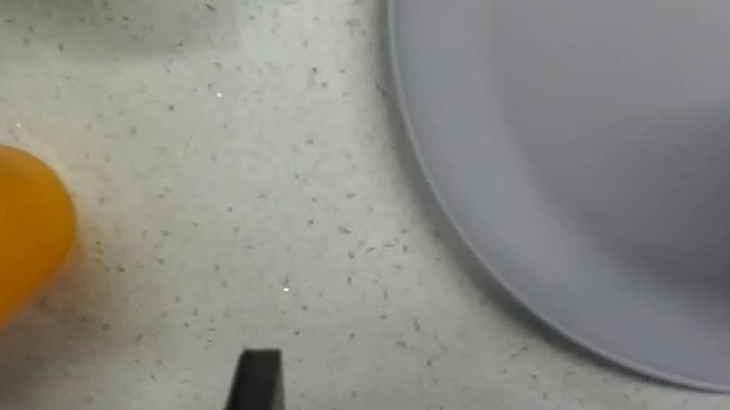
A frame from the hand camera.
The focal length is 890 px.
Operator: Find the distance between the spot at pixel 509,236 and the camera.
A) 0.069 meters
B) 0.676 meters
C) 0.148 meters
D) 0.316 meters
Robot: D)
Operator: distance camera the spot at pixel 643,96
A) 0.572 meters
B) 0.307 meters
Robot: B)
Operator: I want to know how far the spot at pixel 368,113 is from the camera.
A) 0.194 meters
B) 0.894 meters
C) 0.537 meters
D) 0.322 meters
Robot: D)
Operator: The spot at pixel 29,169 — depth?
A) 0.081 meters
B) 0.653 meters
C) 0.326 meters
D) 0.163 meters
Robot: C)
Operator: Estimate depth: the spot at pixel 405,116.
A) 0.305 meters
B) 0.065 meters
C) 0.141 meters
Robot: A)
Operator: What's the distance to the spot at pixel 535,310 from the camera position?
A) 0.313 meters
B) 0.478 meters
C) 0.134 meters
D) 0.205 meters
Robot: A)
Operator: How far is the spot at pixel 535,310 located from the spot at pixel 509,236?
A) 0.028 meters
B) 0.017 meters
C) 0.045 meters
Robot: A)
